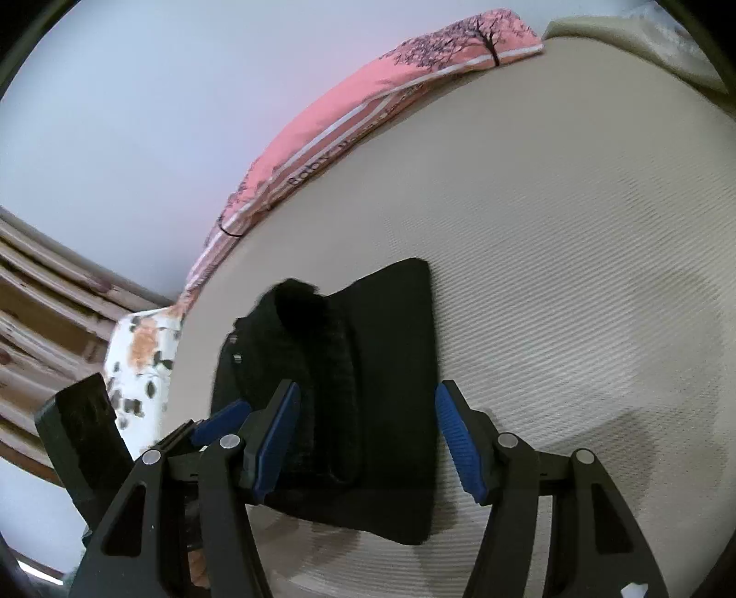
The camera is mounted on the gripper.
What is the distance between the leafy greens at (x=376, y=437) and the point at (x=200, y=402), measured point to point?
can't see any leafy greens
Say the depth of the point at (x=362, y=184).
13.0 inches
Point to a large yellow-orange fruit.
not visible
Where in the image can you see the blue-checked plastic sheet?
not in this picture
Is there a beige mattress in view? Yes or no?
yes
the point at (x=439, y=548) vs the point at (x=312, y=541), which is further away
the point at (x=312, y=541)
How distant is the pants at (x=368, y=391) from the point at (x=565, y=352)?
5.4 inches
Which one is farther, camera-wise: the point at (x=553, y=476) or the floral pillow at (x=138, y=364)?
the floral pillow at (x=138, y=364)
